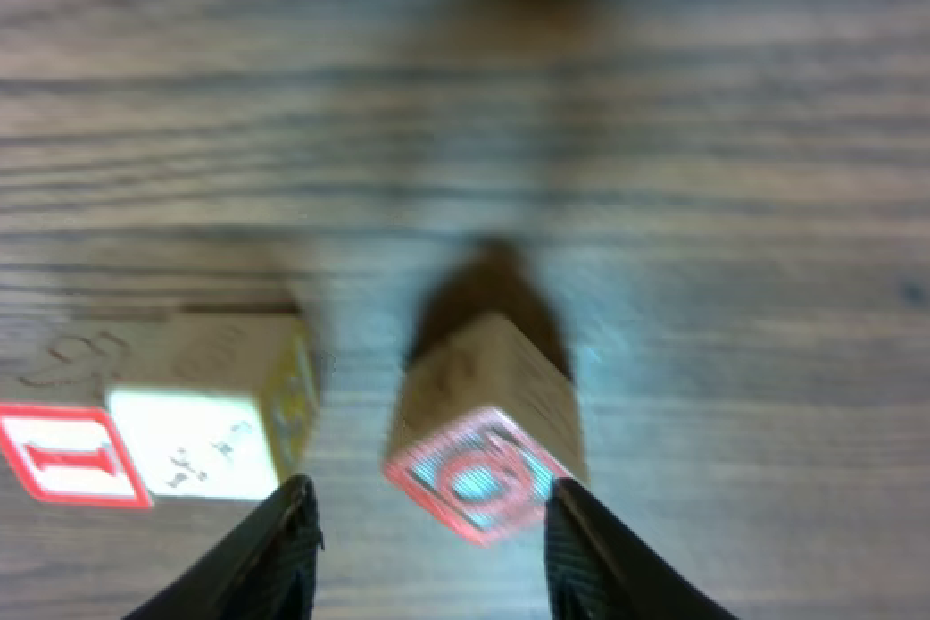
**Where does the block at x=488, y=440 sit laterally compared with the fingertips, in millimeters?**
Right: 11mm

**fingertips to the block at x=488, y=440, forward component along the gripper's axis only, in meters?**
0.015m

